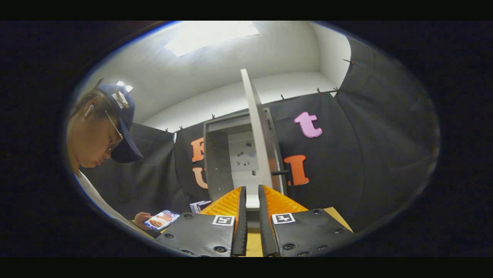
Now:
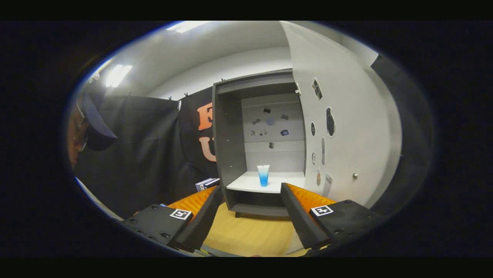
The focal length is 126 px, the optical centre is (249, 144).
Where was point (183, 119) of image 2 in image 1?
[178, 150]
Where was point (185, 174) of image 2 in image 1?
[179, 198]
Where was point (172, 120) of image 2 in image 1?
[168, 150]
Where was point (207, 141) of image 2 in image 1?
[199, 171]
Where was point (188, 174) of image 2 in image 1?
[183, 199]
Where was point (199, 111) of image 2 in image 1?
[192, 144]
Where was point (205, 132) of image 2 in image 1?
[198, 163]
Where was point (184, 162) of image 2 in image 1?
[179, 191]
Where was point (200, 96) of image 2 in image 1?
[193, 131]
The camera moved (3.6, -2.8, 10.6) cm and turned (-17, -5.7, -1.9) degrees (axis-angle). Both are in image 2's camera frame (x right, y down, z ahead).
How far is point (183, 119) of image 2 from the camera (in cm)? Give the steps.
Match in image 1: (178, 150)
Lens distortion: too large to triangulate
Estimated depth ≈ 111.5 cm
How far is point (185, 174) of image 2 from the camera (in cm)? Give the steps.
Match in image 1: (179, 198)
Lens distortion: too large to triangulate
Estimated depth ≈ 99.5 cm
